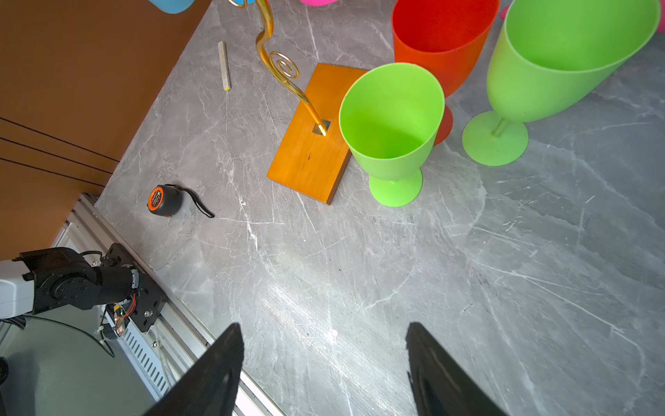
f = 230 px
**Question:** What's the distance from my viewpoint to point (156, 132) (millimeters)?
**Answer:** 554

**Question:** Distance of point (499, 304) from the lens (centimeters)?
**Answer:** 27.0

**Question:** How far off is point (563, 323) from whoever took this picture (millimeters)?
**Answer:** 248

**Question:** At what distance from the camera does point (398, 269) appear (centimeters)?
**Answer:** 31.3

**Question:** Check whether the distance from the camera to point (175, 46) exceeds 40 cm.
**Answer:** Yes

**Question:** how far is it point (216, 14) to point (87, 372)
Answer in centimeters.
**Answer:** 78.3

